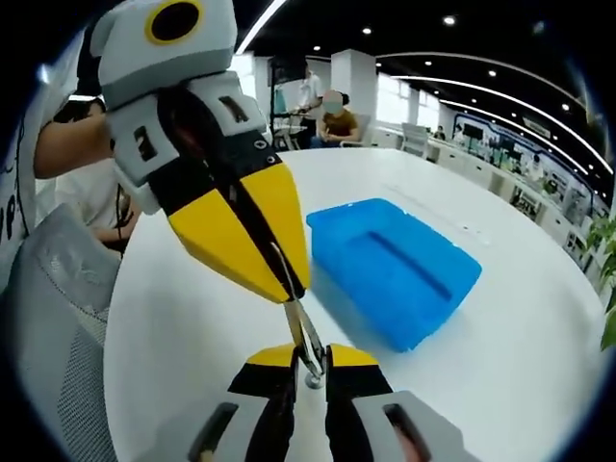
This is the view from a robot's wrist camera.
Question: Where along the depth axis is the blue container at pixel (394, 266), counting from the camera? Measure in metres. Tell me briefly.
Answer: I'd estimate 0.231 m.

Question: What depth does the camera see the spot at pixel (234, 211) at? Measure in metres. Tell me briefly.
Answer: Looks like 0.066 m.

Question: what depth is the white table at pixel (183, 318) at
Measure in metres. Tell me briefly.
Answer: It's roughly 0.166 m from the lens.

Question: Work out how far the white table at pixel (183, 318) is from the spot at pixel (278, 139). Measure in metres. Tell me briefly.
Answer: roughly 2.401 m

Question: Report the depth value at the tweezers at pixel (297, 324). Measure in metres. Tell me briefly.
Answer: Its depth is about 0.080 m.

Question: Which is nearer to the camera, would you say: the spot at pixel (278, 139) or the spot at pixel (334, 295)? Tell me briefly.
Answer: The closer one is the spot at pixel (334, 295).

